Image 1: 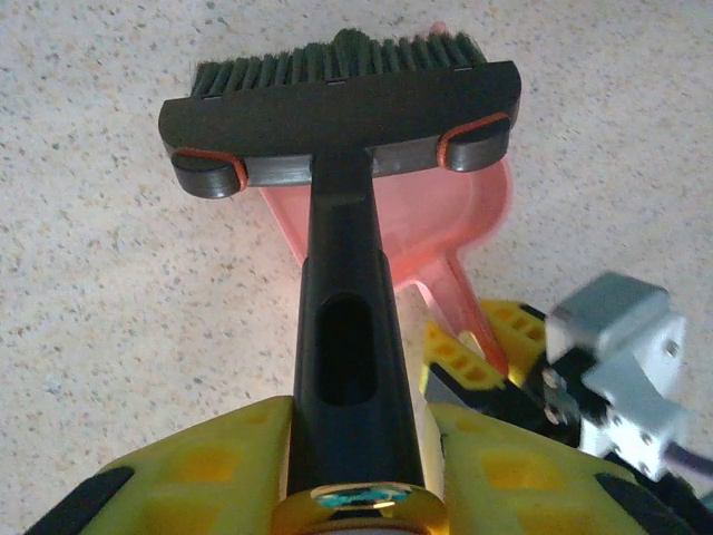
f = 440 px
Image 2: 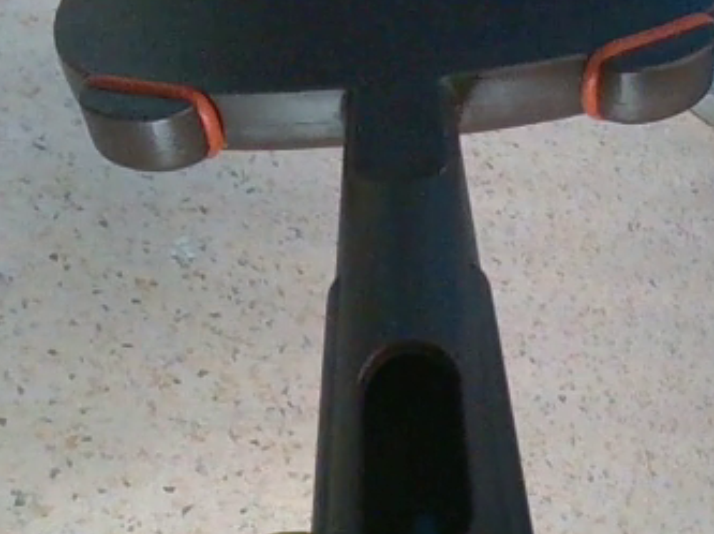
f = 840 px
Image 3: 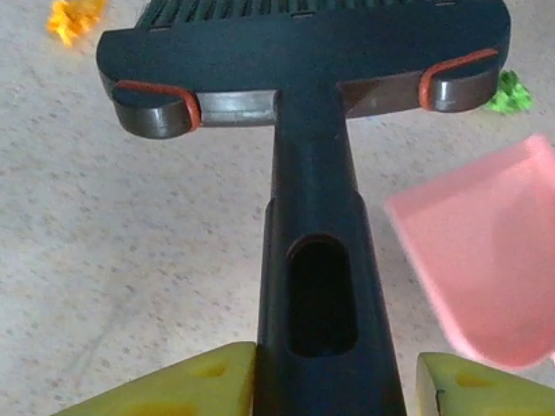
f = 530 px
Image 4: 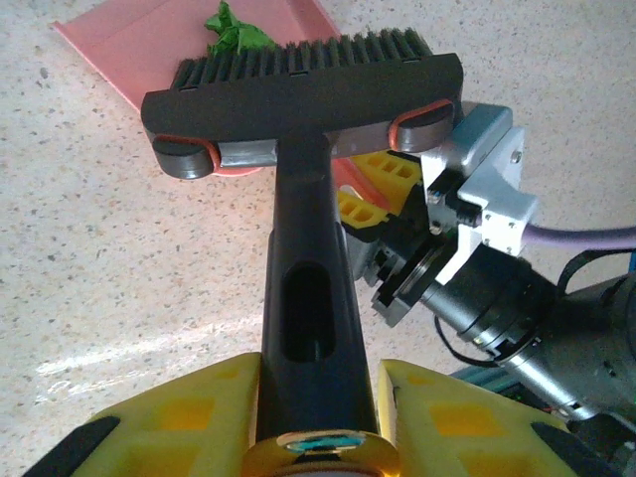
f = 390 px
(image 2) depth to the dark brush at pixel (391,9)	6.1 inches
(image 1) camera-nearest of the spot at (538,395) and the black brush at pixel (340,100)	the black brush at pixel (340,100)
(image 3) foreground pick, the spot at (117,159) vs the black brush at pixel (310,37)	the black brush at pixel (310,37)
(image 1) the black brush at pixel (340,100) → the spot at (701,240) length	13.2 inches
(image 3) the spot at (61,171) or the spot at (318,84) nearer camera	the spot at (318,84)
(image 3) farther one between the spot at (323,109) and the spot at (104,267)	the spot at (104,267)
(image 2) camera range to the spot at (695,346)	16.5 inches
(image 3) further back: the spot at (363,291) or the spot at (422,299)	the spot at (422,299)
